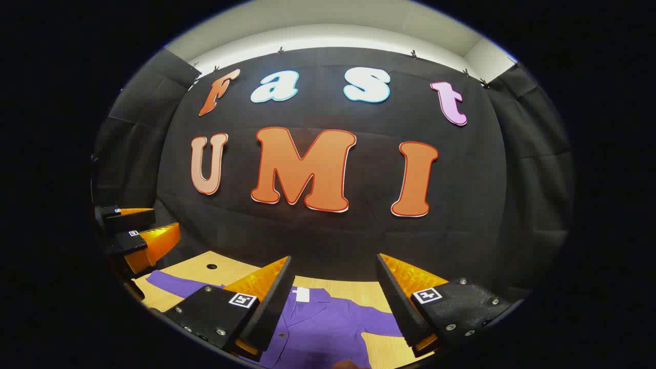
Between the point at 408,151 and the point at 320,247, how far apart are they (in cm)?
52.3

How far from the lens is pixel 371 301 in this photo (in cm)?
46.9

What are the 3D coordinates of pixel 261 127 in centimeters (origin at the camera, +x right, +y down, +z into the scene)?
(-26.0, -26.7, 55.0)

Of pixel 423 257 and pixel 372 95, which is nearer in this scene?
pixel 372 95

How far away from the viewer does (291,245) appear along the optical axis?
61.0cm

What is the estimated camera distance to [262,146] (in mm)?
548

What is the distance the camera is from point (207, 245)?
0.646 m

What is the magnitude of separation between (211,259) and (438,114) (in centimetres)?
130.8

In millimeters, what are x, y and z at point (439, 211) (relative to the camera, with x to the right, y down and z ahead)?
(449, 104, 548)

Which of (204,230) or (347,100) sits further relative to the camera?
(204,230)

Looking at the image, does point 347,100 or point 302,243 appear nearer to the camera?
point 347,100

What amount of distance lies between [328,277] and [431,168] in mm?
671

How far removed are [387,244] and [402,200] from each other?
206 millimetres

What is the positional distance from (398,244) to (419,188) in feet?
0.854

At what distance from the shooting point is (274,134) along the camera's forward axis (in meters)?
0.542

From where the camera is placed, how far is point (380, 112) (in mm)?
521

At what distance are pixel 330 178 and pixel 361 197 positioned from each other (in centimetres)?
12.9

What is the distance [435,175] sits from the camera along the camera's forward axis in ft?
1.740

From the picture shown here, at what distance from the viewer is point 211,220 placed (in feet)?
2.016

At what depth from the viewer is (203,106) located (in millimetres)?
552

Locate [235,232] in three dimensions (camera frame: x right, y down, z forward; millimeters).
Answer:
(-414, 217, 620)
